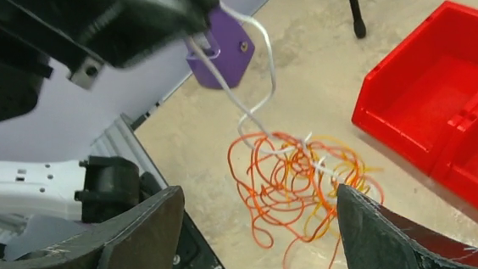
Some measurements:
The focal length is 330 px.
- Compared with the jaws, is the red plastic tray at pixel x=439, y=101 on the left or the right? Reply in plain English.
- Right, I think.
- How far must you still advance to be level with the red plastic tray at pixel x=439, y=101? Reply in plain English.
- Still 24.3cm.
